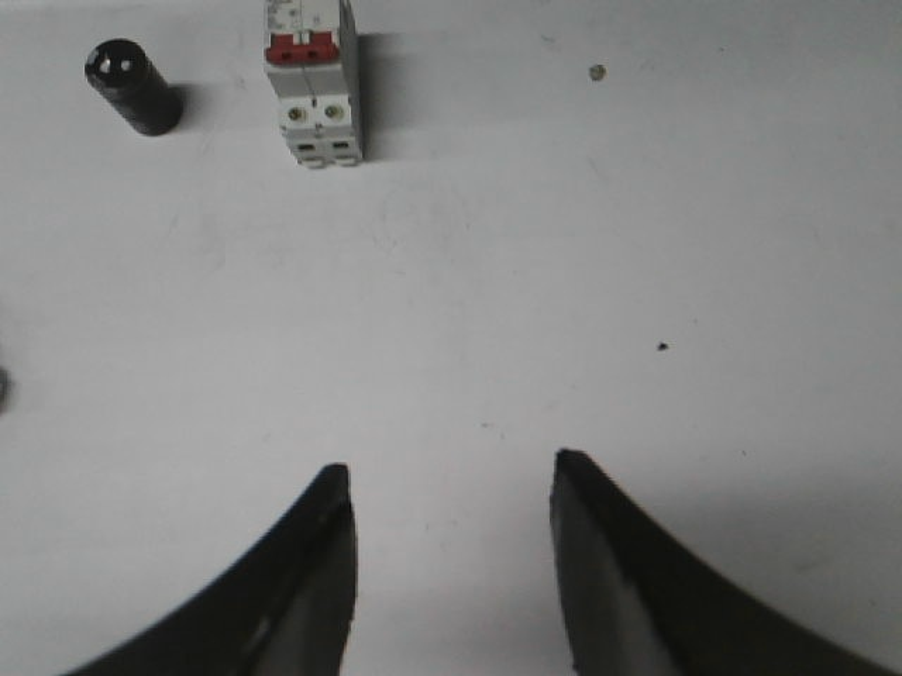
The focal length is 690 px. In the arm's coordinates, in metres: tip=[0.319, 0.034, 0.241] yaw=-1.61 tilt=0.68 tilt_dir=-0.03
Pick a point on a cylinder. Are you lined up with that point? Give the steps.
Cylinder: pixel (120, 71)
Going straight down, the gripper lands at: (469, 540)
Gap right in the image ≈ -0.162 m
Gap up in the image ≈ 0.218 m
Image right, in the arm's axes = (cos(yaw), sin(yaw)) = (cos(-1.61), sin(-1.61)) = (-0.039, -0.999)
Image up, in the arm's axes = (-sin(yaw), cos(yaw)) = (0.999, -0.039)
Move = gap right * image right + gap up * image up = -0.162 * (-0.039, -0.999) + 0.218 * (0.999, -0.039) = (0.224, 0.153) m
New position = tip + move = (0.319, 0.034) + (0.224, 0.153) = (0.543, 0.187) m
Length of the move = sqrt(0.224^2 + 0.153^2) = 0.271 m
Lined up (within 0.02 m)? 0.271 >= 0.02, so no
